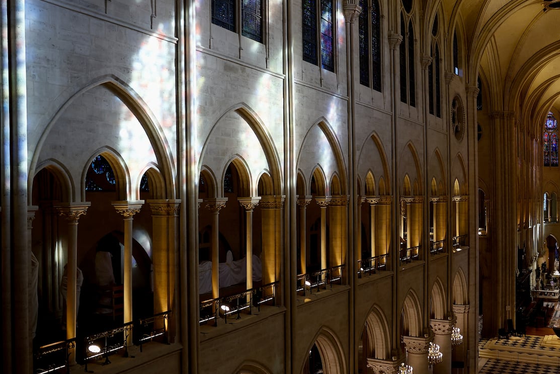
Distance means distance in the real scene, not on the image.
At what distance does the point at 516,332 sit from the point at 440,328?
42.6 ft

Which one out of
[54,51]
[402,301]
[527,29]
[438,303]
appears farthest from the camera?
[527,29]

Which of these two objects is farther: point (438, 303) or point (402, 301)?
point (438, 303)

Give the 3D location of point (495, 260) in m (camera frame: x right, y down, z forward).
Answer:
(12.48, 4.28, 32.44)

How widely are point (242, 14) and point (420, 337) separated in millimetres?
13202

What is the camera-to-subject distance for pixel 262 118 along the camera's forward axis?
11800 millimetres

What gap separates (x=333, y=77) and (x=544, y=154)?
48969 millimetres

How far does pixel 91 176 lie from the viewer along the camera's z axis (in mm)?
14455

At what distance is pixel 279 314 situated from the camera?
12.1 metres

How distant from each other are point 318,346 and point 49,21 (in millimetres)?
10230

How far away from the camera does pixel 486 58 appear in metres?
30.8

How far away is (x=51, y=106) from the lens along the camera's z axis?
25.4 ft

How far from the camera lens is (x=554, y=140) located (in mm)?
56557

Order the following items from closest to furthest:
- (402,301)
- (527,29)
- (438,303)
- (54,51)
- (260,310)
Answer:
(54,51), (260,310), (402,301), (438,303), (527,29)

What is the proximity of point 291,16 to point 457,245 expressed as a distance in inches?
610

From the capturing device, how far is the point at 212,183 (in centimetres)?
1068

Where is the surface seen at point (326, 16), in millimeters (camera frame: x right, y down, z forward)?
(1231, -4453, 14858)

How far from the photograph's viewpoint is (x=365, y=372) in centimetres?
2321

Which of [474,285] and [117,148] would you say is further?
[474,285]

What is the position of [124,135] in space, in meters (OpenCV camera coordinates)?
(-2.41, -0.79, 8.96)

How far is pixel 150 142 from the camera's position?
30.7ft

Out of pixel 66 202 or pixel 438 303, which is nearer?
pixel 66 202

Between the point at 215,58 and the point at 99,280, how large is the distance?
6652 millimetres
